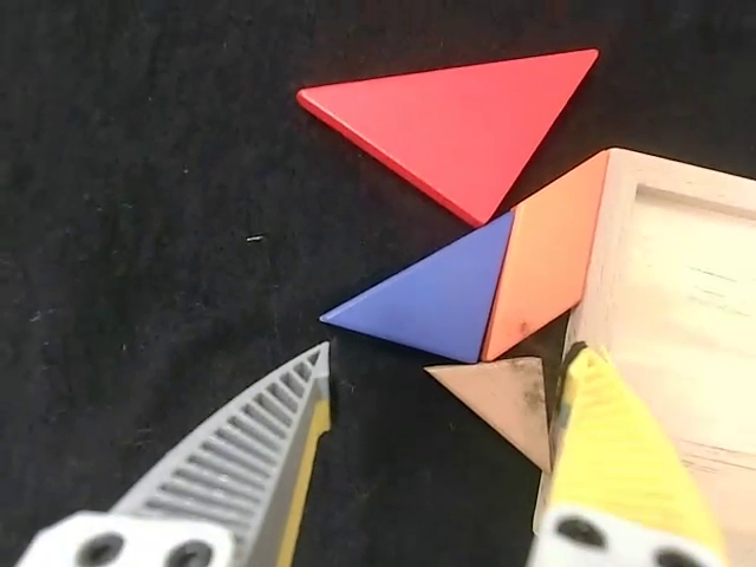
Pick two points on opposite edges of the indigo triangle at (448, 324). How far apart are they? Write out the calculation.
Physical span ≈ 3.3 cm
Edge pixels: (415, 264), (470, 362)
Span in pixels = √((470 − 415)² + (362 − 264)²) = 112 px
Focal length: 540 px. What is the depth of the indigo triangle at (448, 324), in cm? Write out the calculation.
Depth = focal length × physical span / span in pixels = 540 × 3.3 / 112 = 15.9 cm
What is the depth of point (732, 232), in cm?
17.2
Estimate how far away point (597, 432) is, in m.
0.101
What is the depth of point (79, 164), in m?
0.158
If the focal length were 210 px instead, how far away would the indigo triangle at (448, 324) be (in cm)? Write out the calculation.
Depth = focal length × physical span / span in pixels = 210 × 3.3 / 112 = 6.2 cm
